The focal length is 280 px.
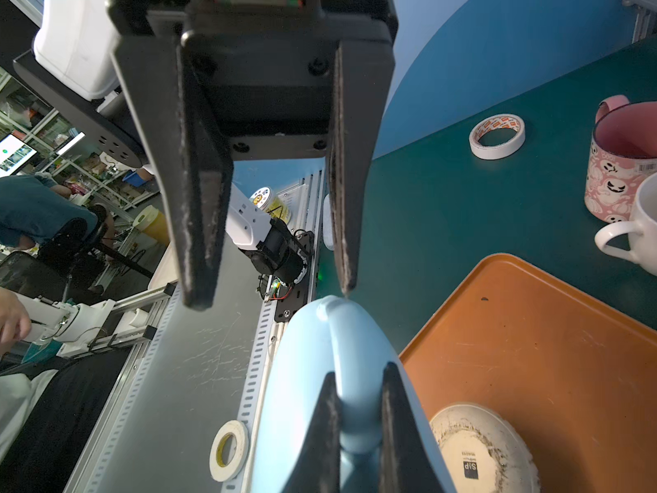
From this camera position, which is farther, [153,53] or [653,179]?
[653,179]

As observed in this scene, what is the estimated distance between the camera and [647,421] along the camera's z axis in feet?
0.83

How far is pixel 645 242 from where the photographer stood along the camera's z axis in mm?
264

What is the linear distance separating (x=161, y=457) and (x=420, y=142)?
0.79 meters

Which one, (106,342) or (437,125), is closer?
(437,125)

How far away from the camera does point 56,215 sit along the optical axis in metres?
2.08

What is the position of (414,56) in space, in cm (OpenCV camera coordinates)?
(18.2, -37.4, 54.4)

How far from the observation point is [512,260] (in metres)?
0.38

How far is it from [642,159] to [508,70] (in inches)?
15.34

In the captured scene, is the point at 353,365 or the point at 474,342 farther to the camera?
the point at 474,342

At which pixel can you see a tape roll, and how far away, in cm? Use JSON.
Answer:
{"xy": [497, 136], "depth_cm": 51.1}

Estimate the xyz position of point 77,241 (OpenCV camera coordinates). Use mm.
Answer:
(-1874, -44, 2205)

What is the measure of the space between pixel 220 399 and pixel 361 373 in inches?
21.87

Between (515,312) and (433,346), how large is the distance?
115 mm

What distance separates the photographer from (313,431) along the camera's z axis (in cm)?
7.1

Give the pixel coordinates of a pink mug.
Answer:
(643, 157)

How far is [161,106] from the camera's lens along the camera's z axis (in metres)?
0.09

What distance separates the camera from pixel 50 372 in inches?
37.96

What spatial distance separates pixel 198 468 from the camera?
0.50m
